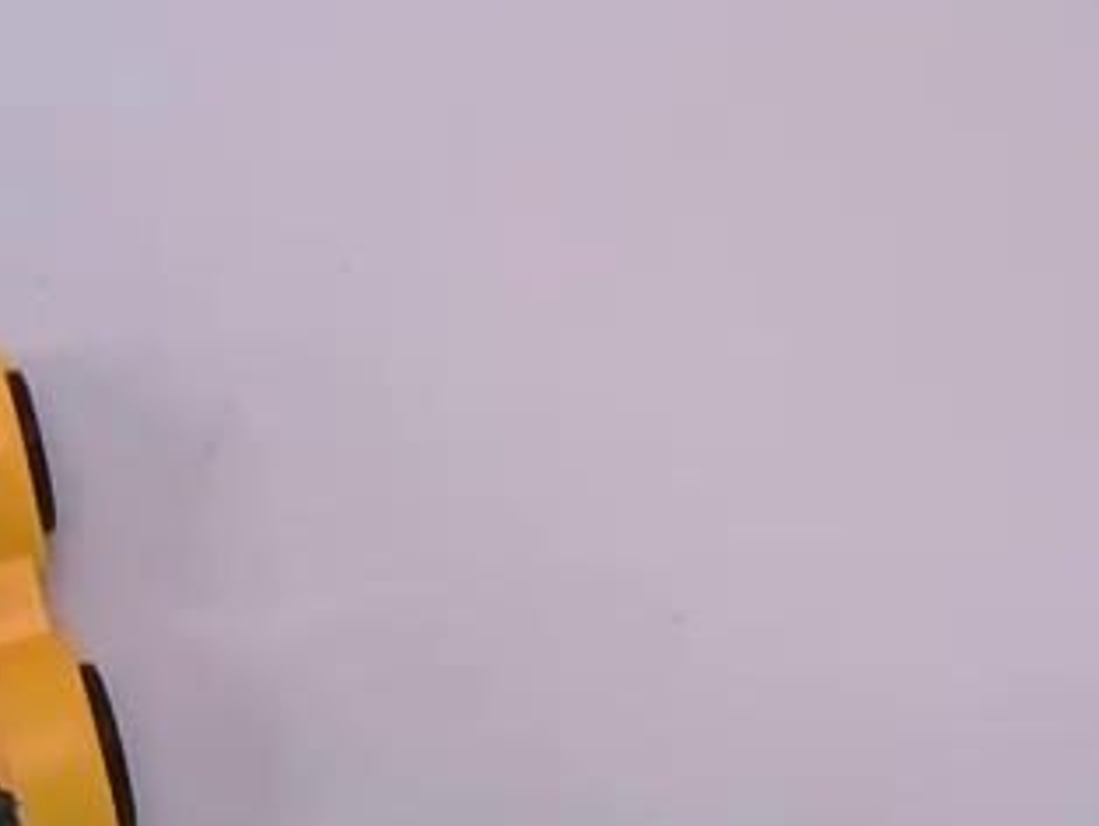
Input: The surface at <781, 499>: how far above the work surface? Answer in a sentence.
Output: It's 0.0 inches up.
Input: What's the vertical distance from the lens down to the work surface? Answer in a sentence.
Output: The camera is at 9.4 inches.
